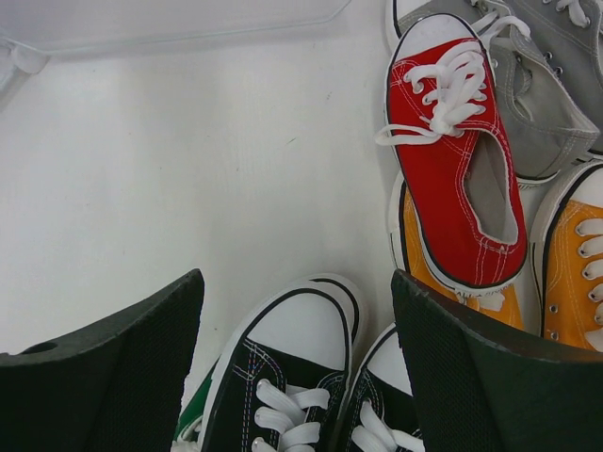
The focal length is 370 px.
depth of the surface at (323, 39) relative to the orange sneakers located at (575, 265), how much more
Give it in mm. Number only.
Answer:
137
Of the surface at (25, 226) and the surface at (278, 285), is the latter farther from the camera? (yes/no)
Answer:
no
